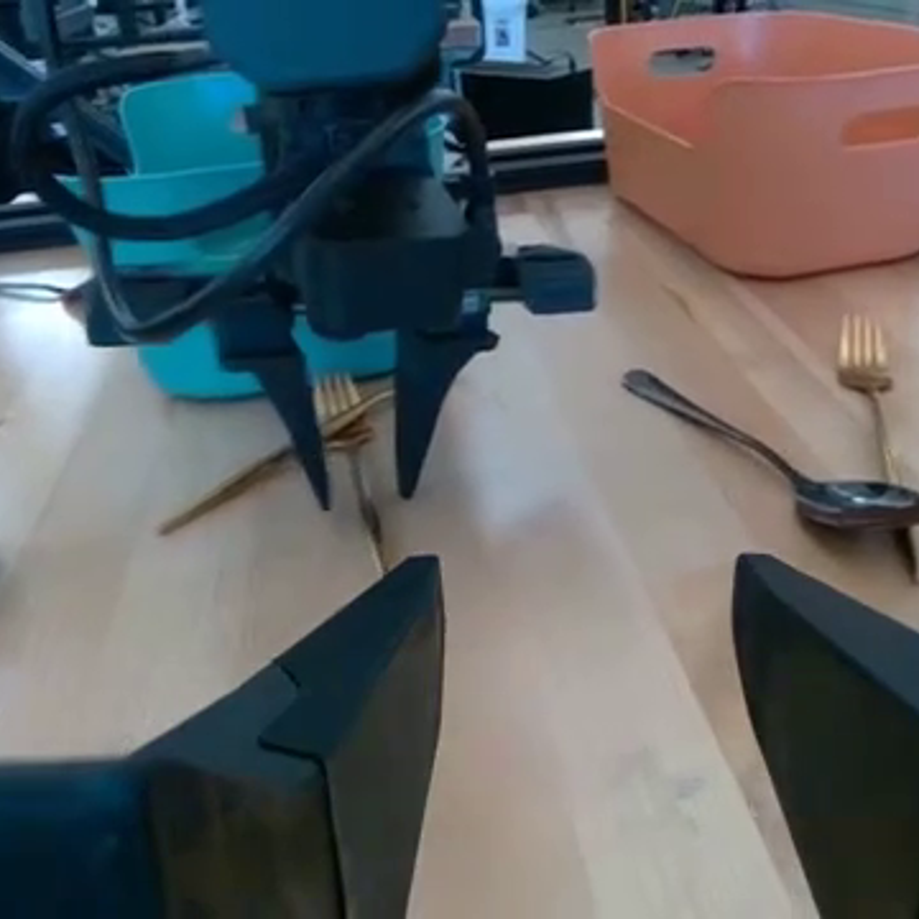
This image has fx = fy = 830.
For a narrow frame that holds only half the photo, left or right, which half should go in so the black spoon seen at (848, 506) is included?
Right.
Moving the gold fork seen at (866, 358) away from the photo's centre by pushing: which side is the pusher on, right or left?
Left.
Which direction, right or left, would a camera pan that heads toward the black spoon seen at (848, 506)?
Right.
